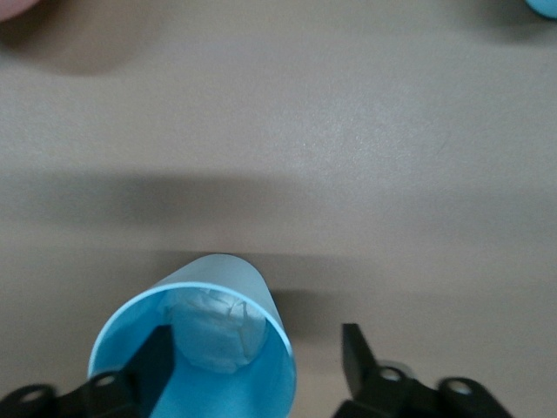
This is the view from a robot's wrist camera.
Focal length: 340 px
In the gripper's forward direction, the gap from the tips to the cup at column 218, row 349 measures 30 mm.
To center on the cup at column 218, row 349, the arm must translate left.
